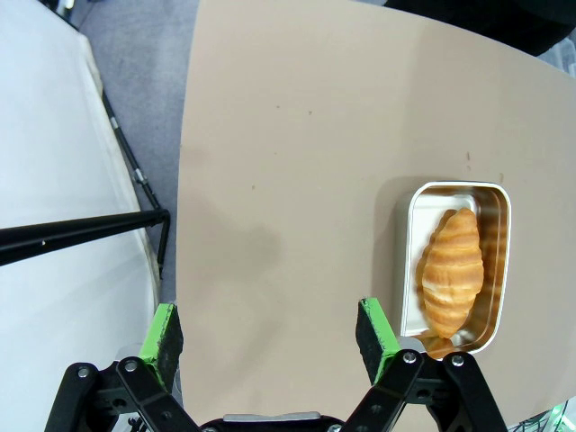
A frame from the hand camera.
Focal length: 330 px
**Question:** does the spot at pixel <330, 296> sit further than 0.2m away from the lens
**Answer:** yes

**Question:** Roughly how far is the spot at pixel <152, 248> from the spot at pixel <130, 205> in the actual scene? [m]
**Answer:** 0.174m

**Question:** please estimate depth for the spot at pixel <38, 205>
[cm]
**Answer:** 61.6cm

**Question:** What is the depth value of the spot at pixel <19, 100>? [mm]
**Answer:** 601mm

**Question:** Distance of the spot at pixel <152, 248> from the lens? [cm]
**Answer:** 110.6cm

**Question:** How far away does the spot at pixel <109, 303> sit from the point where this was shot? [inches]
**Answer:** 31.4in

